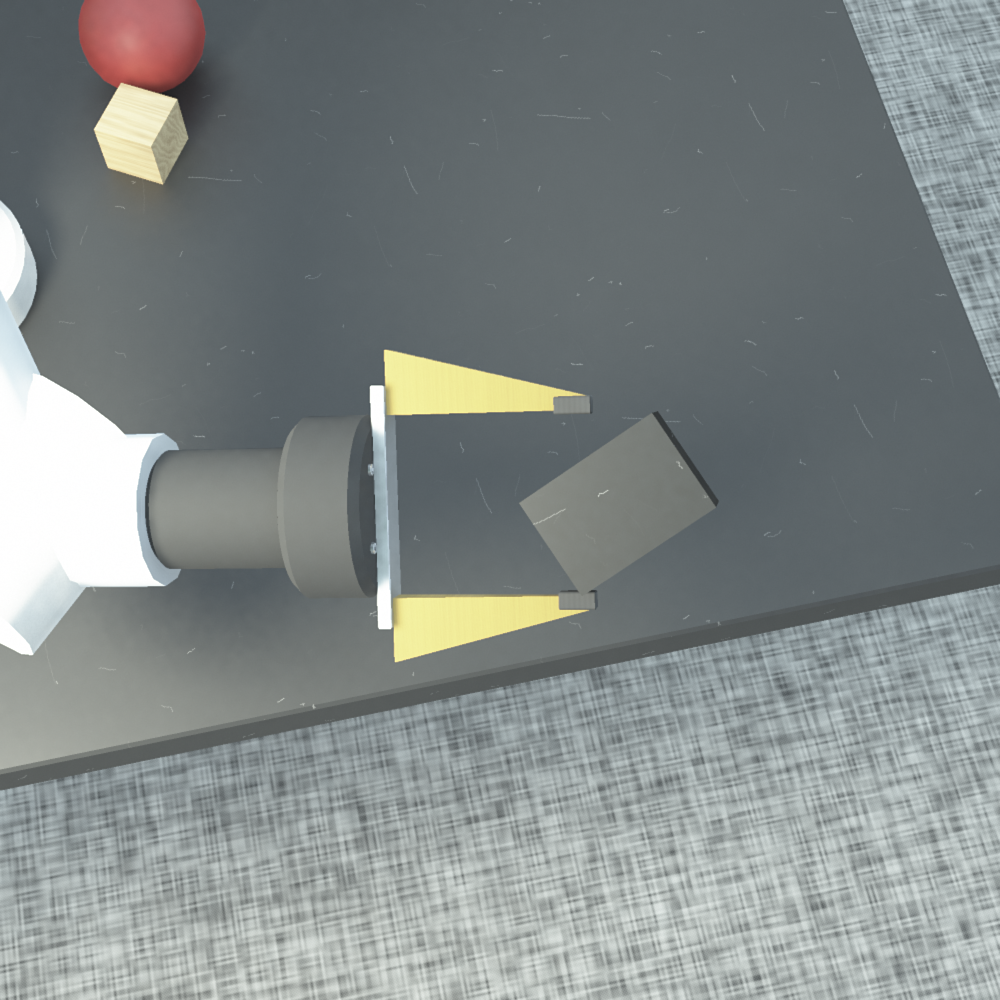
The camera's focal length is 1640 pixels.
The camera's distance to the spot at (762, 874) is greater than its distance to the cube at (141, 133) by 68.3 centimeters.
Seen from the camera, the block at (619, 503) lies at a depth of 68.7 centimeters.
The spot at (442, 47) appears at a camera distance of 106.6 centimeters.
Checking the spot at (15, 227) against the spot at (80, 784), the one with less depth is the spot at (15, 227).
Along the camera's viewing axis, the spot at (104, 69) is 101.1 centimeters out.
